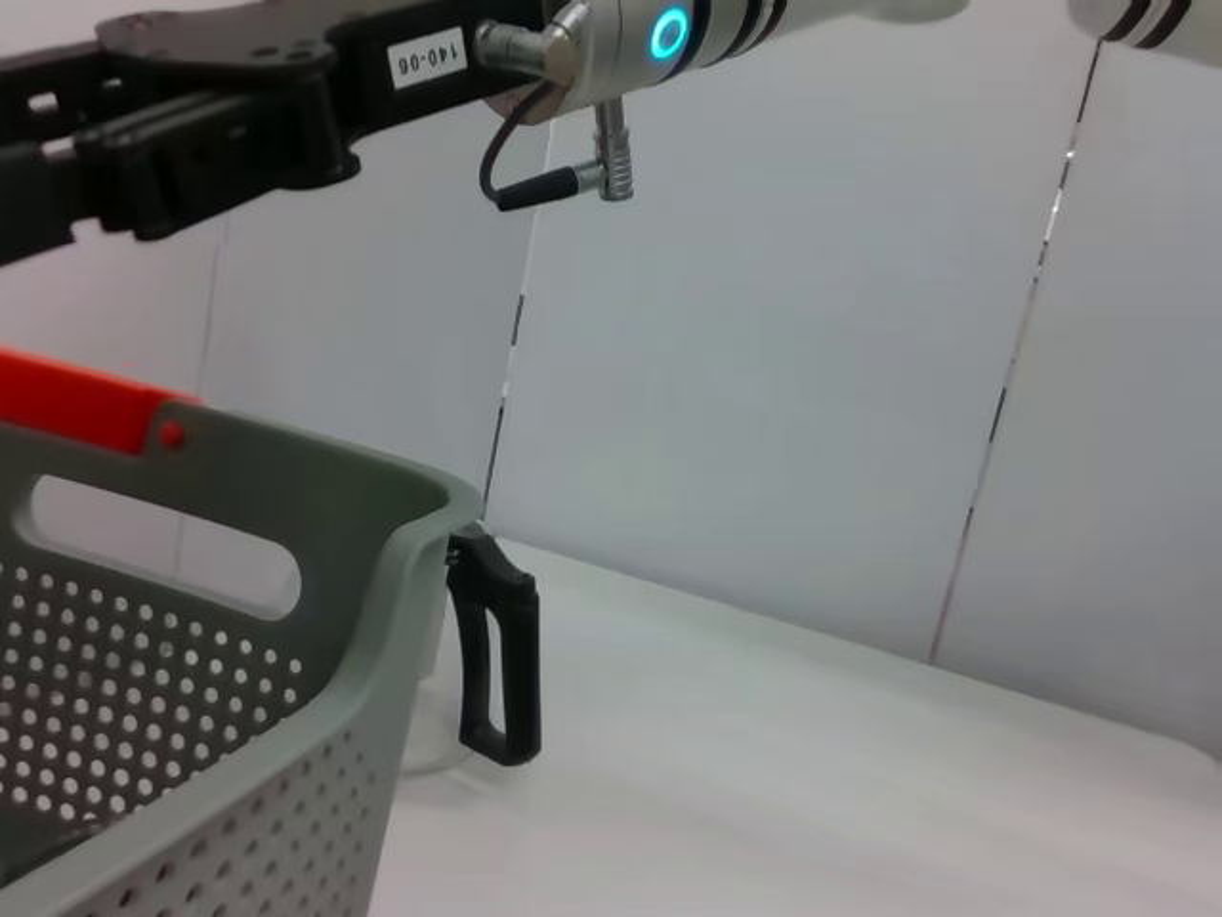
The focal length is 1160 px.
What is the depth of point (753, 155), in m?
0.890
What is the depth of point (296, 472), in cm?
37.0
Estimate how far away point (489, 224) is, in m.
0.878
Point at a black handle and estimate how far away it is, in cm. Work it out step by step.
Position in the image: (485, 583)
Endpoints: (489, 535), (506, 765)
Size in the image = √((506 − 489)² + (765 − 535)²) = 231 px
Actual size ≈ 11.0 cm
Distance = focal length × actual size ÷ size in the image = 1160 × 11.0 ÷ 231 = 55.2 cm
